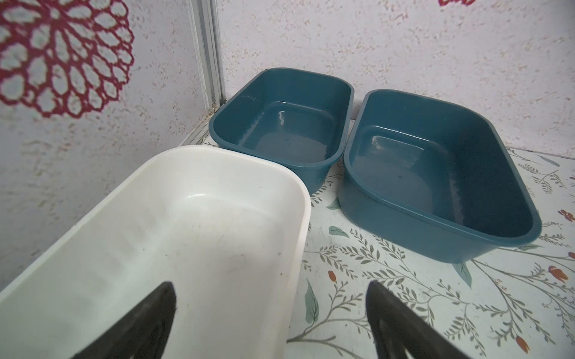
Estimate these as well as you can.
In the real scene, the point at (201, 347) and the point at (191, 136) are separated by 324 millimeters, point to point.
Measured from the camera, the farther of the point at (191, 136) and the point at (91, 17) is the point at (191, 136).
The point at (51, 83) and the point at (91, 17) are 79 millimeters apart.
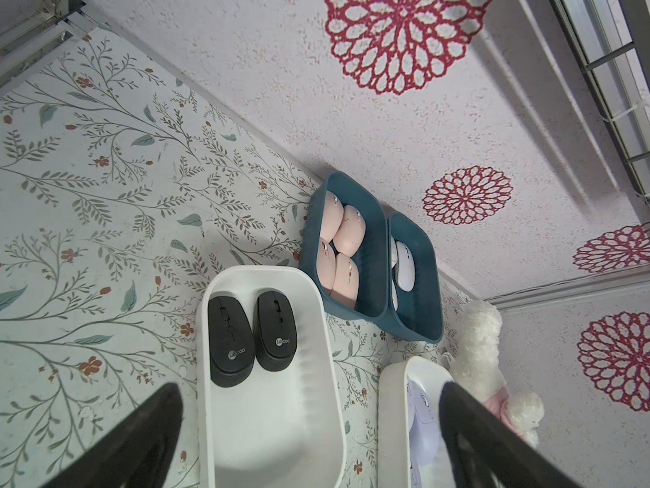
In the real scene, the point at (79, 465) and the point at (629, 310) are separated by 1036 millimeters, point to point.
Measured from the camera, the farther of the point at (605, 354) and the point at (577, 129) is the point at (605, 354).
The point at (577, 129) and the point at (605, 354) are 565 millimeters apart.
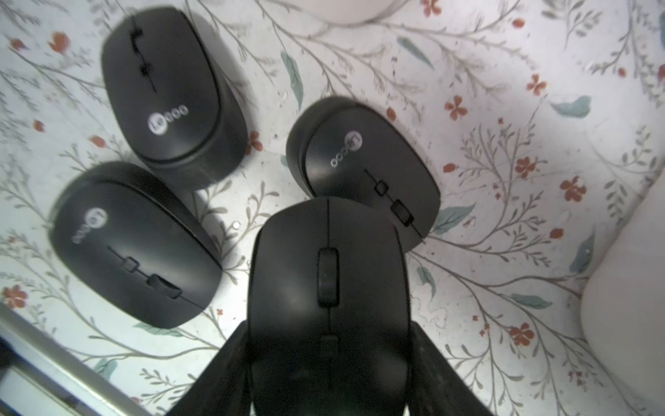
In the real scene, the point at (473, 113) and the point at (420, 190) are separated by 67 millimeters, point to point.
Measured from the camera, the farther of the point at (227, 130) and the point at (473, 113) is the point at (473, 113).
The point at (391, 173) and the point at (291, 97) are 77 millimeters apart.
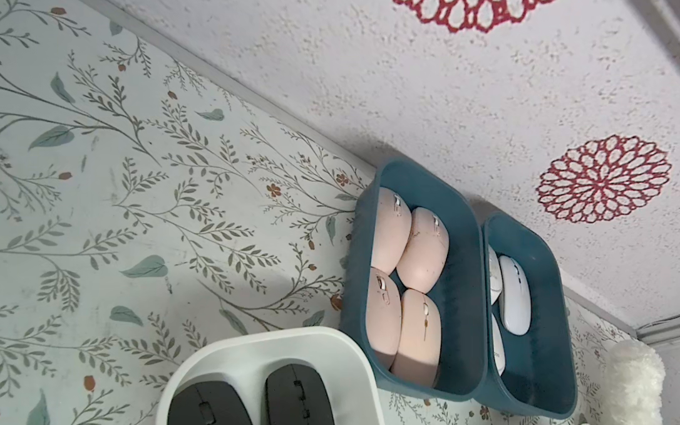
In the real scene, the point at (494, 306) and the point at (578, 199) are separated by 196 millimeters, point to point.
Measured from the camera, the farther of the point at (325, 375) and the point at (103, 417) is the point at (325, 375).
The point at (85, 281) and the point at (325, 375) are 197 millimeters apart.
